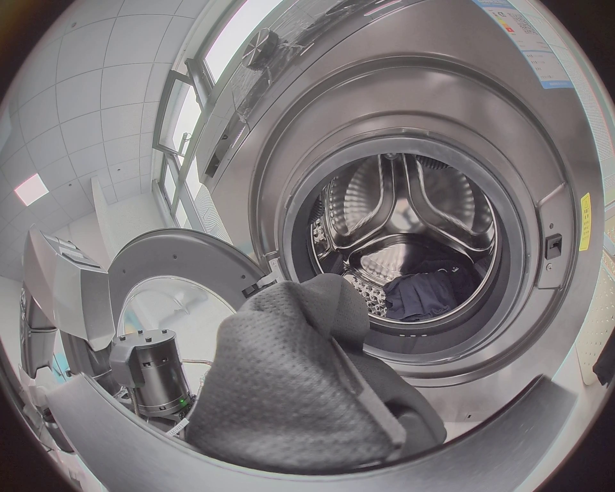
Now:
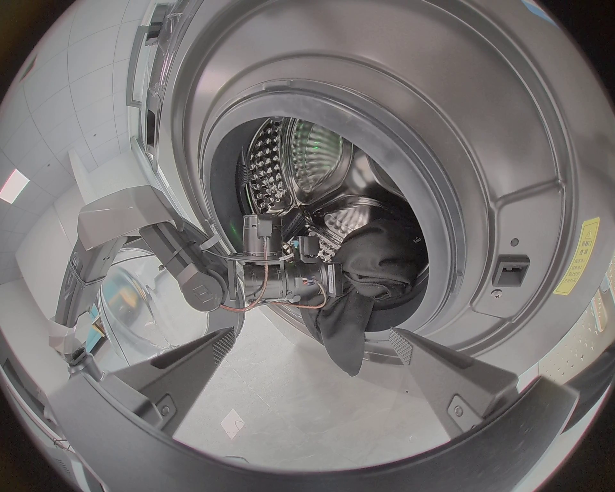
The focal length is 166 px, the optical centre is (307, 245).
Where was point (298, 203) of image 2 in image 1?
[335, 247]
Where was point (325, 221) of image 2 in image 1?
[361, 263]
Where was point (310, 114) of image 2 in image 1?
[440, 153]
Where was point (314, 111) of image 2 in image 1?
[442, 152]
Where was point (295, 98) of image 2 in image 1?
[428, 141]
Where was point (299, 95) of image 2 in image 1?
[431, 140]
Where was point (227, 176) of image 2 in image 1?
[307, 208]
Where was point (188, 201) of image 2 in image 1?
[246, 234]
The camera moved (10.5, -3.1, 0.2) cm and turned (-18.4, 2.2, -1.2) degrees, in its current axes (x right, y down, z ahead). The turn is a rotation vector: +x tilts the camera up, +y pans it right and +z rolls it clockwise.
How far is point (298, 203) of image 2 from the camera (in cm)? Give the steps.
Match in image 1: (335, 247)
Lens distortion: small
Without the rotation = (335, 247) rotated by (18.4, -2.2, 1.2) degrees = (330, 193)
Shift in x = 330 - 298 = 32 px
Pixels from centre = 330 - 307 = 23 px
Depth = (focal length · move right - pixels from centre · move ahead) / shift = (166 · 10.5 - 23 · 0.2) / 32 = (1743 - 4.6) / 32 = 1738.4 / 32 = 54.3 cm
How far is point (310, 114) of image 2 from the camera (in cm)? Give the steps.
Match in image 1: (440, 153)
Lens distortion: too large to triangulate
Depth by eye ≈ 7.6 cm
